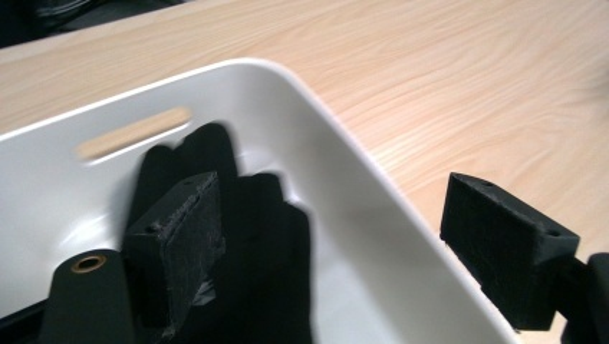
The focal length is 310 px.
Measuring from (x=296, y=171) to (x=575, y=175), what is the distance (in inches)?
10.73

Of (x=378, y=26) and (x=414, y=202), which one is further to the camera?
(x=378, y=26)

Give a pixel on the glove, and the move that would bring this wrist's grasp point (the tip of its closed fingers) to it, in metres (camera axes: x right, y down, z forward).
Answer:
[237, 235], offset (-0.056, 0.037, 0.105)

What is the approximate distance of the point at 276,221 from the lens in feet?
0.753

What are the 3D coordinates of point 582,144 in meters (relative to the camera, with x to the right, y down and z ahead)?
(0.290, -0.029, 0.322)

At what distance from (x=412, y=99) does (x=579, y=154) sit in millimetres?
176

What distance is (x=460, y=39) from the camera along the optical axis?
38.9 cm

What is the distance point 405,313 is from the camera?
20.6cm

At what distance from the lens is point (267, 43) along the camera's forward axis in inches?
13.78

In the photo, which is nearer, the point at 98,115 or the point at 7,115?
the point at 98,115

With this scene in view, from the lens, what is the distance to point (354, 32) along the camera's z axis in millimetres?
375

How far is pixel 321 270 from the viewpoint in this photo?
0.766 feet

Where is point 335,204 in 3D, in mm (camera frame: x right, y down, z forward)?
(23, 24, 231)

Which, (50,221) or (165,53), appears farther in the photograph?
(165,53)

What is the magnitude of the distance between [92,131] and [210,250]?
145 millimetres

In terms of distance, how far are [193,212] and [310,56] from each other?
0.305 meters

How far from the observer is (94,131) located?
7.29 inches

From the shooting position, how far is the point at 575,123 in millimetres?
336
